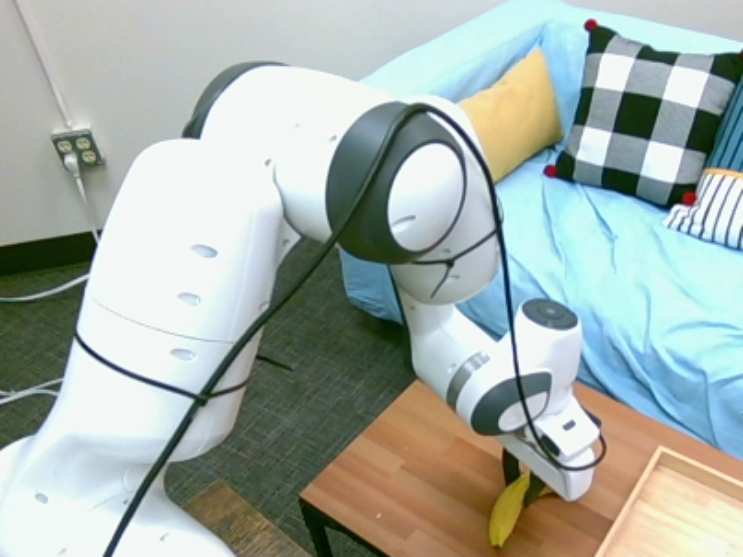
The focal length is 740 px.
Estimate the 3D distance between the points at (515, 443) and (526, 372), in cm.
21.3
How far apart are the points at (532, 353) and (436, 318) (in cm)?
11.6
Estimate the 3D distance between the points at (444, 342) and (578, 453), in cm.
22.5
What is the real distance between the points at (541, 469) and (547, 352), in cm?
21.8
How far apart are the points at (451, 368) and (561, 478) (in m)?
0.23
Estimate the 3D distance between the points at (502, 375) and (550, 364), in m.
0.07
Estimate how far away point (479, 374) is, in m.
0.84
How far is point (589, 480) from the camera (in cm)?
98.0
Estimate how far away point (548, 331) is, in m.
0.85
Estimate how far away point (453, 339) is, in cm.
87.6
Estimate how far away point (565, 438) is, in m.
0.93
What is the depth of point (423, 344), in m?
0.87
